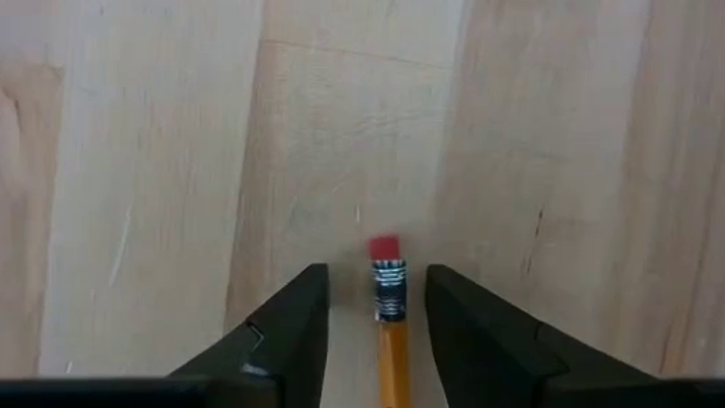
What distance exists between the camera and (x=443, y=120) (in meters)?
0.112

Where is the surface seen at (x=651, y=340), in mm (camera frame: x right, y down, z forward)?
(75, 35, 121)

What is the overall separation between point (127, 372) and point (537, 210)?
110mm

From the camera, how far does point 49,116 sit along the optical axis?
10.3cm

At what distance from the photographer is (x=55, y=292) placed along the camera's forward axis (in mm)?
106

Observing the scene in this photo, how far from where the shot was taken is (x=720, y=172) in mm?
119

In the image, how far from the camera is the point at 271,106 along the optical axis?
0.354 feet

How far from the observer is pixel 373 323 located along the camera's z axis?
0.114 meters

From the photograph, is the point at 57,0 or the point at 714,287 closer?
the point at 57,0

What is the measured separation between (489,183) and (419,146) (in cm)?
2.0

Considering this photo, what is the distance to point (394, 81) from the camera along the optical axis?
11.0 cm

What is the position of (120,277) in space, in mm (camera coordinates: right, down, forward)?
(-59, 18, 107)

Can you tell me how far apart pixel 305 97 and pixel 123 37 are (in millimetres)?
45

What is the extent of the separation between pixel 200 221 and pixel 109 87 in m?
0.038

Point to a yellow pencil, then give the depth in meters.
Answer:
(391, 355), 0.109 meters

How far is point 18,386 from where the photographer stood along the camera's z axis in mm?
33
